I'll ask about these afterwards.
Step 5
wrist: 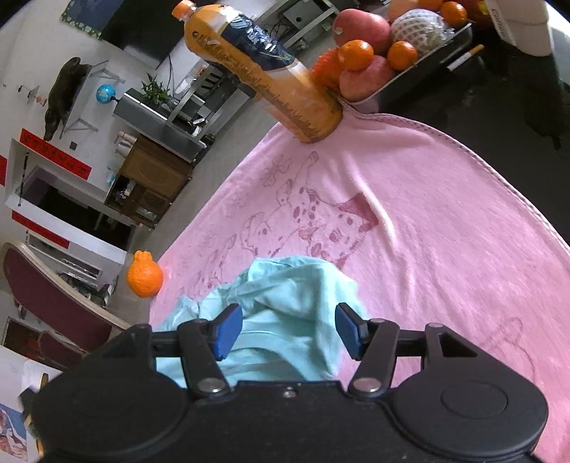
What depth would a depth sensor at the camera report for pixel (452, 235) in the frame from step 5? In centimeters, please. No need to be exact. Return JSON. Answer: {"value_cm": 20}
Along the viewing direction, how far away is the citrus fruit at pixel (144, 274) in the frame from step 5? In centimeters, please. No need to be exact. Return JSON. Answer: {"value_cm": 58}
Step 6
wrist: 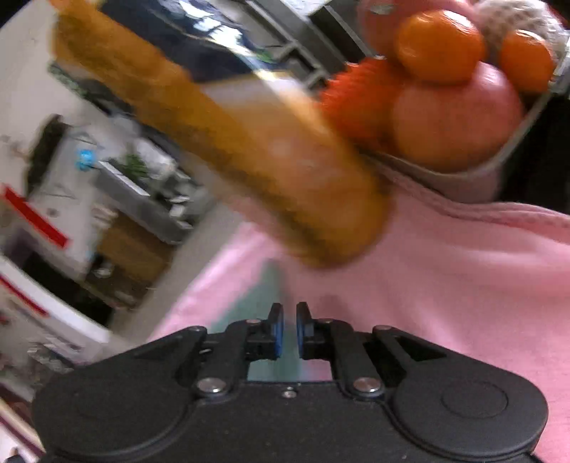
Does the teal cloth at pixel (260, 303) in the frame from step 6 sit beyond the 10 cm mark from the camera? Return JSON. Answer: {"value": true}
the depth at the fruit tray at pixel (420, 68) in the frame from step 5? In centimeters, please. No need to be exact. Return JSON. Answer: {"value_cm": 25}
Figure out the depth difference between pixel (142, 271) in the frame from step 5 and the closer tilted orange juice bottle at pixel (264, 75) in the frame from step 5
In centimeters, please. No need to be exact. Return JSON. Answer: {"value_cm": 29}
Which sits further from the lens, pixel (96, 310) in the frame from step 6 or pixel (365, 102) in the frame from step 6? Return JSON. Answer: {"value": "pixel (96, 310) in the frame from step 6"}
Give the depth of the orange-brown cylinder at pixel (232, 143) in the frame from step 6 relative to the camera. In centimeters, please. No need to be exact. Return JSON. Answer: {"value_cm": 13}
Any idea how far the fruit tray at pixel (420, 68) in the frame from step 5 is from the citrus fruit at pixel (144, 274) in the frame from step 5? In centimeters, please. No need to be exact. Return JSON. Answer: {"value_cm": 69}
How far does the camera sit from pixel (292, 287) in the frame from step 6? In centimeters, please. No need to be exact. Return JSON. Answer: {"value_cm": 21}
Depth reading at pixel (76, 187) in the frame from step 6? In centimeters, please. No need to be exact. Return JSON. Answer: {"value_cm": 173}
